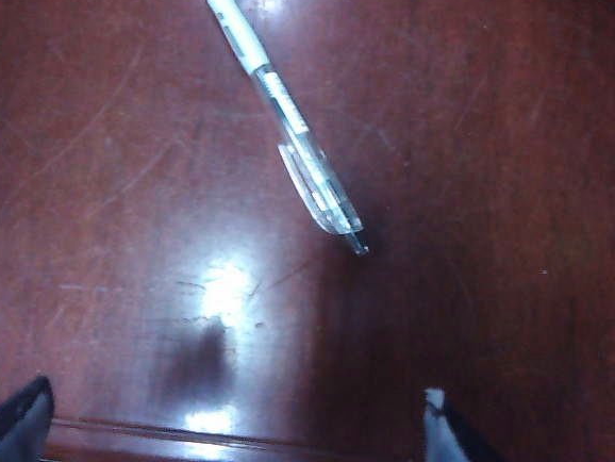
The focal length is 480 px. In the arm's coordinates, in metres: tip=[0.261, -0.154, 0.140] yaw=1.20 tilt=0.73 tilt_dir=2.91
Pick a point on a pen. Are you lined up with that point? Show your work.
Pen: pixel (322, 195)
Where the gripper would land if lowered vertically: (288, 358)
Gap right in the image ~ 0.013 m
Gap up in the image ~ 0.063 m
Image right, in the arm's axes = (cos(yaw), sin(yaw)) = (cos(1.20), sin(1.20)) = (0.362, 0.932)
Image up, in the arm's axes = (-sin(yaw), cos(yaw)) = (-0.932, 0.362)
Move = gap right * image right + gap up * image up = 0.013 * (0.362, 0.932) + 0.063 * (-0.932, 0.362) = (-0.054, 0.035) m
Target = tip + move = (0.261, -0.154) + (-0.054, 0.035) = (0.207, -0.119) m
Length of the move = sqrt((-0.054)**2 + 0.035**2) = 0.064 m
Lined up (within 0.02 m)? 0.064 >= 0.02, so no
